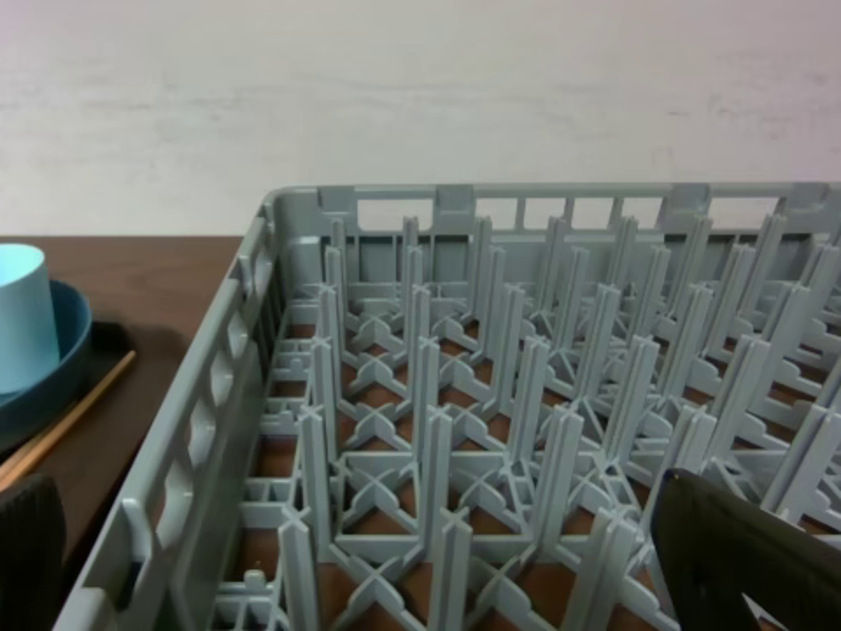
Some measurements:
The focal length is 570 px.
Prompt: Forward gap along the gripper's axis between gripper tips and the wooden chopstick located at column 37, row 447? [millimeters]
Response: 195 millimeters.

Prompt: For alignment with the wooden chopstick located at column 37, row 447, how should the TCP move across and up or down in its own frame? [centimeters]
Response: 19.3 centimeters left, 13.8 centimeters down.

